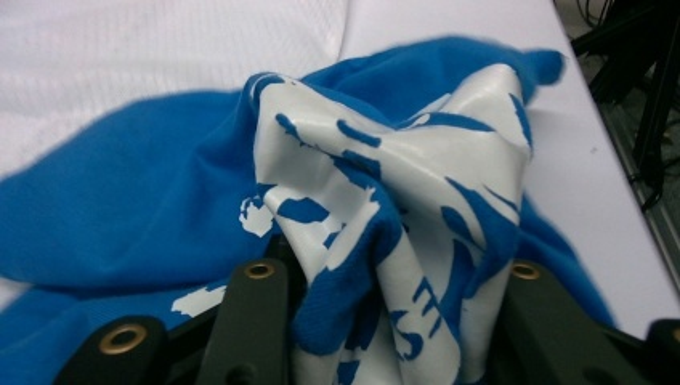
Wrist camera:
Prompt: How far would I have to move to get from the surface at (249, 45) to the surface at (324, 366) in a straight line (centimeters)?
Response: It comes to 22.0 cm.

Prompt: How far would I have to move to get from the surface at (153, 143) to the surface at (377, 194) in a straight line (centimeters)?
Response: It comes to 14.4 cm.

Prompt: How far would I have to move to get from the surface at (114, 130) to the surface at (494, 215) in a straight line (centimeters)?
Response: It comes to 18.1 cm.

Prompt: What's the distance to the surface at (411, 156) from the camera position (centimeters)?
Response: 6.8 cm or so.

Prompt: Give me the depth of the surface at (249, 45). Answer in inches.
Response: I'd estimate 9.1 in.

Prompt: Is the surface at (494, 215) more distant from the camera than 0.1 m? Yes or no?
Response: no

